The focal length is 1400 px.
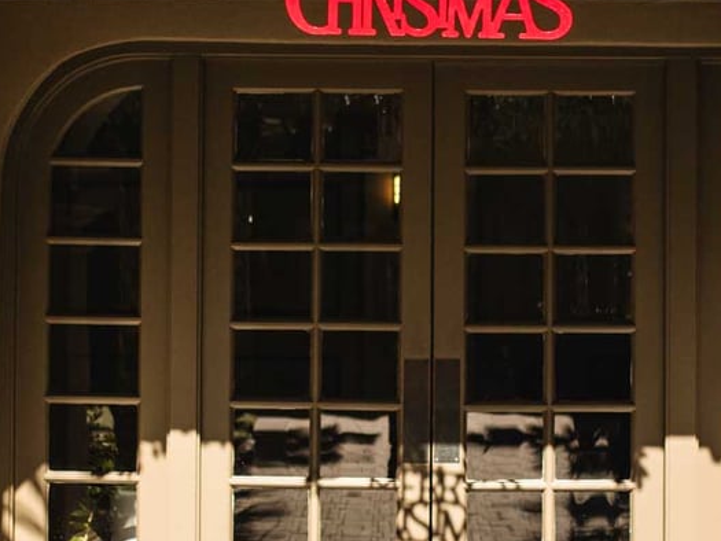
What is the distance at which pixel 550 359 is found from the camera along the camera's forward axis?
22.1ft

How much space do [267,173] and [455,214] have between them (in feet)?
3.05

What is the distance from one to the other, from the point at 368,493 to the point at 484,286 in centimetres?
114

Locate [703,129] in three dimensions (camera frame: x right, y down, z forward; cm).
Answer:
(164, -67, 665)

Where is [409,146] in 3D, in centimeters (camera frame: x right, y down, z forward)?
(24, -60, 672)

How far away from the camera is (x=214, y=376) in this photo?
22.3 feet

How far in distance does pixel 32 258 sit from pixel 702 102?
10.9ft

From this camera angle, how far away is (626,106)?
669cm

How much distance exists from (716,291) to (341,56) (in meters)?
2.12

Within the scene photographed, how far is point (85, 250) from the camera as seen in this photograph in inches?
271

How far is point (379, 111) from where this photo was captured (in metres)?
6.76

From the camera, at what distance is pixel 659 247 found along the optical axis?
6673 millimetres

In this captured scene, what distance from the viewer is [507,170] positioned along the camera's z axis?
6.71 m

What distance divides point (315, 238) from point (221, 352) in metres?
0.71

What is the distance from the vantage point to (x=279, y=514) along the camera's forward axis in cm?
685

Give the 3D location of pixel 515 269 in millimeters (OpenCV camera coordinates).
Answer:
(750, -5, 6767)

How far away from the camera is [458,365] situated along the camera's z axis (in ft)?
22.1

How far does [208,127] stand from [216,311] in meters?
0.88
